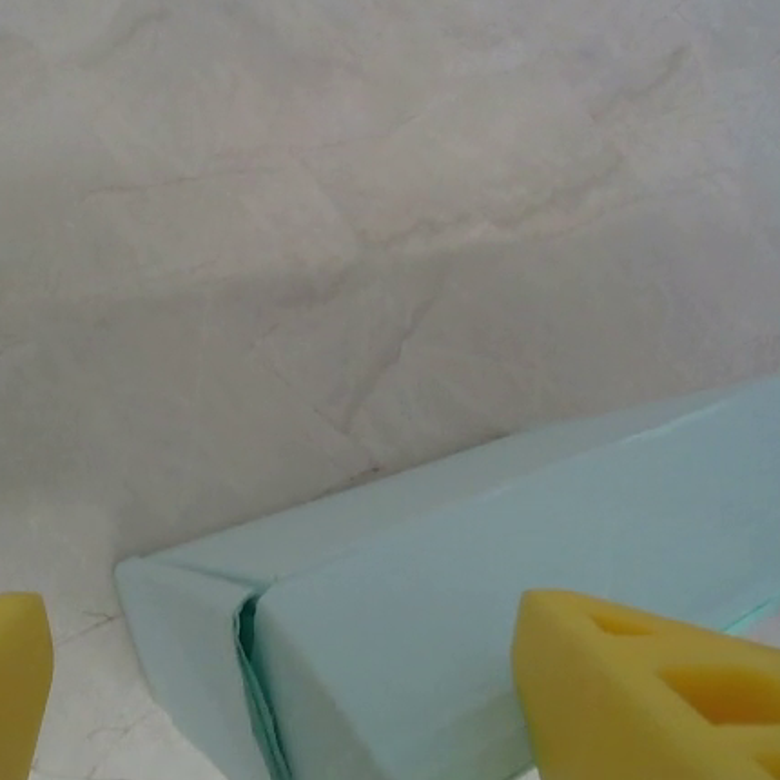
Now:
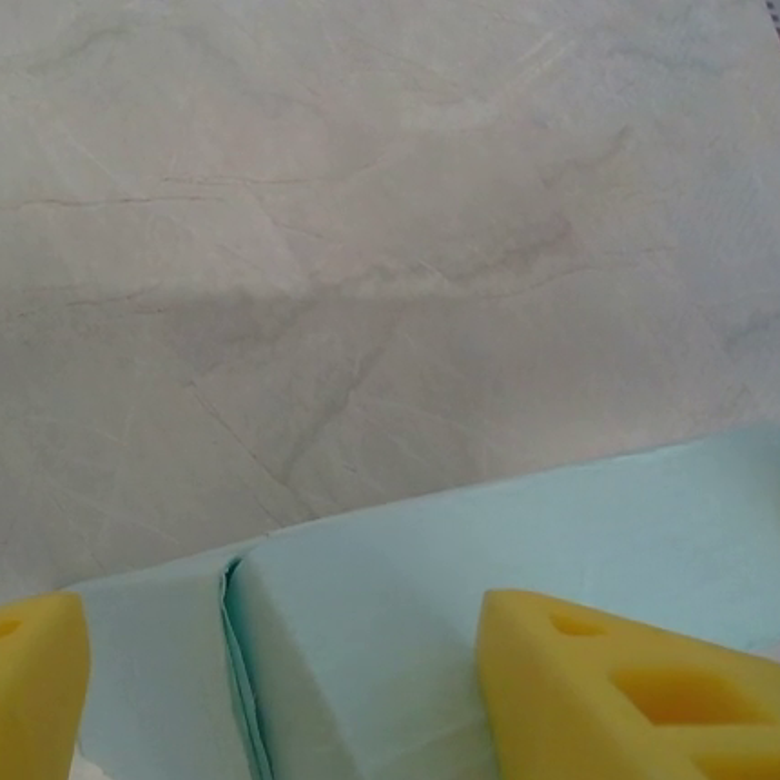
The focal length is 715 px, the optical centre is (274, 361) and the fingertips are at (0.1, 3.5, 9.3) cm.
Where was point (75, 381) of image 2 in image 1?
[148, 353]
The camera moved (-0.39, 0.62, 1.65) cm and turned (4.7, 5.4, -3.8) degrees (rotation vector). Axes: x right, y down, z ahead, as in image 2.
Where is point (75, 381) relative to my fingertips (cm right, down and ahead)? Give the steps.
In image 1: (148, 353)
Lens distortion: small
Corrected for the turn = (148, 353) rotated by (-4.7, -5.4, 3.8) degrees = (76, 401)
Parallax in y = 401 - 381 = 20 px
Pixels from centre = 401 - 361 = 40 px
Depth = (focal length * move down - pixels from centre * move ahead) / parallax = (715 * 0.62 - 40 * 1.65) / 20 = (443.3 - 66) / 20 = 377.3 / 20 = 18.9 cm
Right of the camera = (x - centre x) * depth / focal length = (75 - 274) * 18.9 / 715 = -5.3 cm
Down from the camera = (y - centre y) * depth / focal length = (381 - 361) * 18.9 / 715 = 0.5 cm
From the fingertips = (right, down, depth) - fingertips = (-5.3, 0.5, 18.9) - (0.1, 3.5, 9.3) = (-5.4, -3.0, 9.6) cm
Would the fingertips close on that exact spot? no
